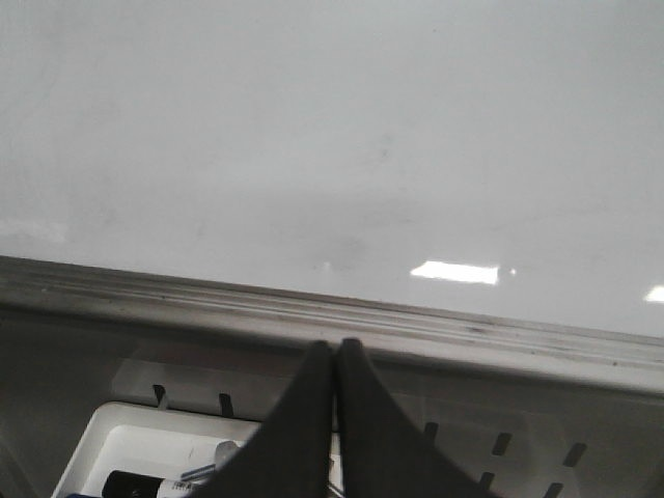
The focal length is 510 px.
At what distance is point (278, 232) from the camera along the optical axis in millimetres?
194

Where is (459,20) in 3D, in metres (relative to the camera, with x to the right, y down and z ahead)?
(0.045, -0.081, 0.189)

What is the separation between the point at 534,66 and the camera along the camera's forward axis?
186mm

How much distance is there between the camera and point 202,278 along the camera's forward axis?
19.6 cm

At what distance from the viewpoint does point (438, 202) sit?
0.619 feet

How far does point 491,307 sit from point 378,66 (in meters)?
0.10

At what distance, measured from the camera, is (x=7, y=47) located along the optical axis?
20.7cm

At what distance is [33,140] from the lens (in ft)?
0.67

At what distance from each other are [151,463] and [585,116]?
29.6 cm

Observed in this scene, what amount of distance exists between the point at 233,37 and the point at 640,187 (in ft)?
0.52

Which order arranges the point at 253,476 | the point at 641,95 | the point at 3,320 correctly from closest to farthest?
1. the point at 253,476
2. the point at 641,95
3. the point at 3,320

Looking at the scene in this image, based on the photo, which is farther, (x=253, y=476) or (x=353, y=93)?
(x=353, y=93)

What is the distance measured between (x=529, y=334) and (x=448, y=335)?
2.9 cm

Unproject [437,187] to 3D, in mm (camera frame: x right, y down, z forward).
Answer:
(38, -19, 189)

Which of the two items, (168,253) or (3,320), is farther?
(3,320)

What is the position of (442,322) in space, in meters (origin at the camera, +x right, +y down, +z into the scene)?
(0.039, 0.031, 0.186)

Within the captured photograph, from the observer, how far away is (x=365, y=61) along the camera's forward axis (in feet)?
0.63

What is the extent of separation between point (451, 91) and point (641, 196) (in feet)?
0.25

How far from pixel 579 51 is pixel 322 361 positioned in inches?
5.92

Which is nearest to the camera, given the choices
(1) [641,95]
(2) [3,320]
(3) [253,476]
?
(3) [253,476]

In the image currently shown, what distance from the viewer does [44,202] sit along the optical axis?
20.3cm

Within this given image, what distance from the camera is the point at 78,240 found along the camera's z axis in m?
0.20

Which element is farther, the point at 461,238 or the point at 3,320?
the point at 3,320
